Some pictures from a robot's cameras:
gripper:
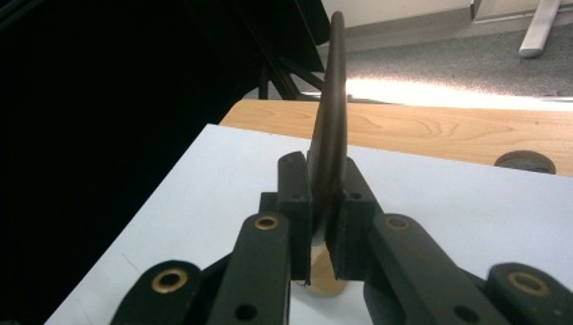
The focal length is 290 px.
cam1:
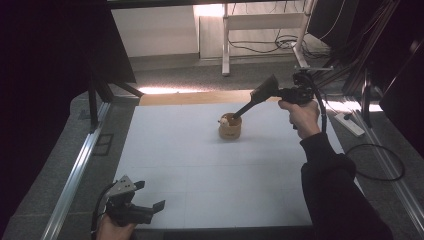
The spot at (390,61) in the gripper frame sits 60.2 inches from the camera.
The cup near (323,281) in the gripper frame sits 10.4 inches from the camera.
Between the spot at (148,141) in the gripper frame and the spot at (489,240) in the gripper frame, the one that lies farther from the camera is the spot at (148,141) in the gripper frame.
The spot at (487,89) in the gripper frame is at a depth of 45.2 inches.
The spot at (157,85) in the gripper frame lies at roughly 46.8 inches from the camera.
